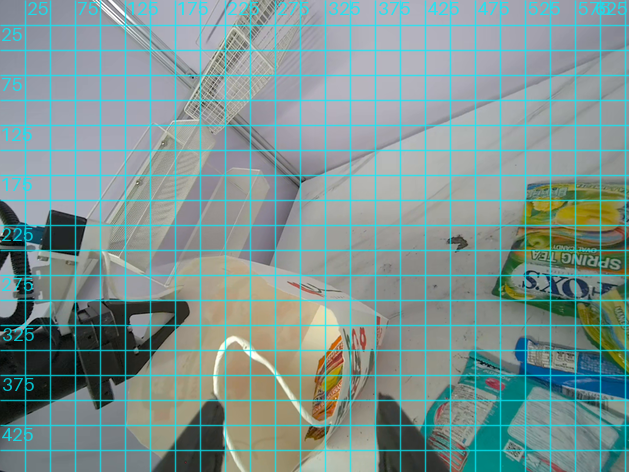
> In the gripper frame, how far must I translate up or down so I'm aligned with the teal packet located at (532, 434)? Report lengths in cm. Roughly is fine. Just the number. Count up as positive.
-16
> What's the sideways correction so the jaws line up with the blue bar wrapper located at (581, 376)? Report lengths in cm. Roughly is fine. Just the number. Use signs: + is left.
-27
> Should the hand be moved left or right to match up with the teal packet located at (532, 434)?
right
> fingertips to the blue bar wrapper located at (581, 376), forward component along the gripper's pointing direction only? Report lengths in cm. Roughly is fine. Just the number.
12
